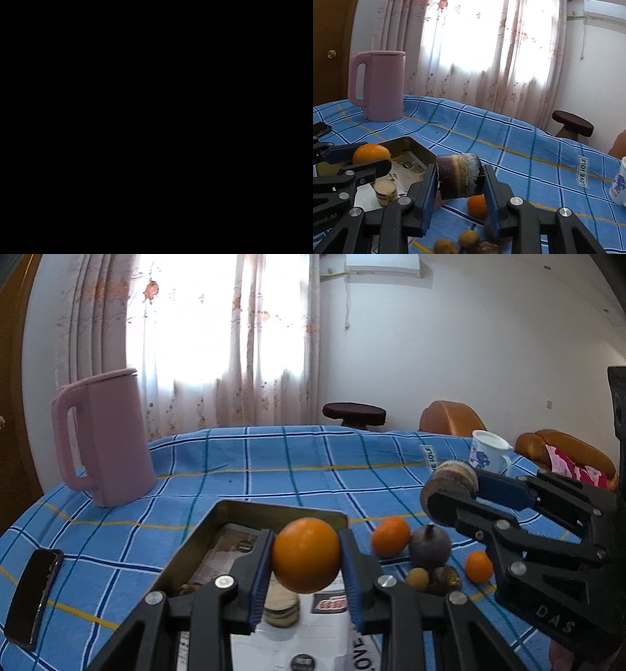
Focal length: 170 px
Q: Depth ordering question: the tin at (x=416, y=149) in front of point (x=524, y=88) relative to the camera?
A: yep
Q: Depth ordering question: point (x=328, y=72) in front of point (x=471, y=139) relative to the camera?
A: nope
Q: Depth ordering question: point (x=341, y=102) in front of point (x=570, y=170) relative to the camera?
A: nope
Q: Depth ordering question: point (x=575, y=198) in front of point (x=429, y=25) relative to the camera?
A: yep
Q: dist the tin at (x=416, y=149) to point (x=471, y=139)? Tell me briefly.
A: Straight line: 16.8 centimeters.
Q: Give an estimate of the distance between point (x=570, y=170) and point (x=575, y=198). Answer in a sentence.
A: They're about 10.0 centimeters apart.
